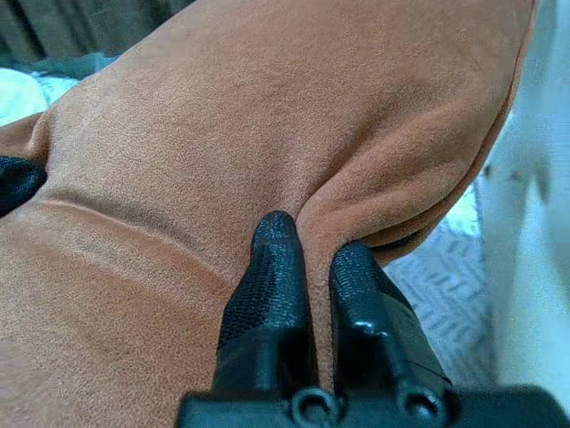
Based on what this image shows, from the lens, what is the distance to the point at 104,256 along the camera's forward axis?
0.110m

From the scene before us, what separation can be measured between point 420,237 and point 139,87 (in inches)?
4.62

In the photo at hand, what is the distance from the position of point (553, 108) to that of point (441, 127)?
0.714 feet

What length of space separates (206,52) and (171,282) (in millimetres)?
89

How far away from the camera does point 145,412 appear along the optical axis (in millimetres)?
80

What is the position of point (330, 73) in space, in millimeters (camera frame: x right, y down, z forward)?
(16, -47, 121)

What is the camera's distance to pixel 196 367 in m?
0.085

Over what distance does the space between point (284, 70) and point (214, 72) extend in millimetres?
26

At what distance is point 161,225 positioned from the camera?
4.33 inches

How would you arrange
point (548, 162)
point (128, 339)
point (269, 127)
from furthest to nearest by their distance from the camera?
1. point (548, 162)
2. point (269, 127)
3. point (128, 339)

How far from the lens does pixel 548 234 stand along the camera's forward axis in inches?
9.43

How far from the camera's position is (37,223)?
12.7 centimetres

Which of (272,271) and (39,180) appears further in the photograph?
(39,180)

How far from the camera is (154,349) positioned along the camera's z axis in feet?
0.290

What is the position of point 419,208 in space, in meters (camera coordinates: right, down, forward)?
(0.037, -0.001, 0.100)

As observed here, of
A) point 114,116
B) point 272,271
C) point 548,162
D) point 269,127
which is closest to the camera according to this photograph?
point 272,271

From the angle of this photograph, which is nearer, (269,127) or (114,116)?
(269,127)

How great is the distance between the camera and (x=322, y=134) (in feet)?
0.367

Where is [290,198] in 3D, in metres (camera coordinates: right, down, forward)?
(0.002, -0.004, 0.105)

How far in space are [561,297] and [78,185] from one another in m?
0.255

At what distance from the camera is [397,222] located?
0.097 metres

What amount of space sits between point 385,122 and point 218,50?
70 millimetres
